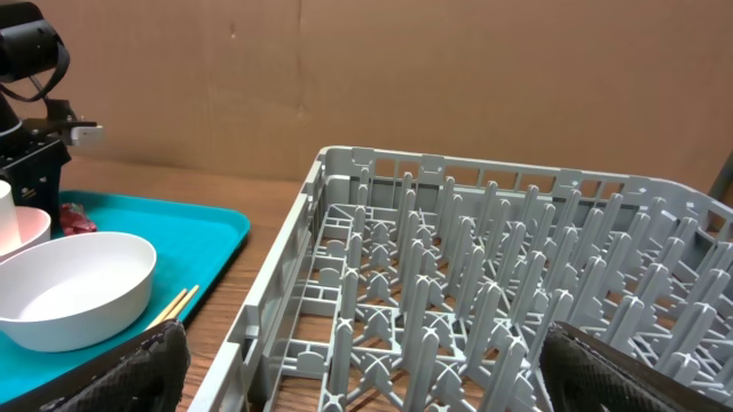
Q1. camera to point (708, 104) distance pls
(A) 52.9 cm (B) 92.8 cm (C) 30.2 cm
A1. (A) 52.9 cm

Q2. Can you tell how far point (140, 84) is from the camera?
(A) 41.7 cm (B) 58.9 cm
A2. (B) 58.9 cm

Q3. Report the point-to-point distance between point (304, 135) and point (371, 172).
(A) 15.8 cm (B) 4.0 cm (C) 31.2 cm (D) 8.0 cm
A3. (A) 15.8 cm

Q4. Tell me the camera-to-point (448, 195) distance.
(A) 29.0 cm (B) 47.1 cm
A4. (B) 47.1 cm

